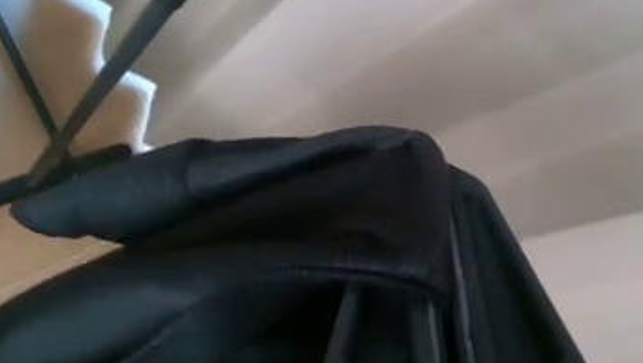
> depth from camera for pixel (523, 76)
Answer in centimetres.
62.7 cm
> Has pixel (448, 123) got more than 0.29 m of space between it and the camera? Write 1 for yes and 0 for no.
1
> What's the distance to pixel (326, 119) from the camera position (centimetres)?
94.2 cm
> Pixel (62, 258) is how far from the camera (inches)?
46.5 in
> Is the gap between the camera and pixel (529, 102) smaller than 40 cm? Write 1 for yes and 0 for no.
0
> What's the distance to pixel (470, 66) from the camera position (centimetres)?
68.5 cm
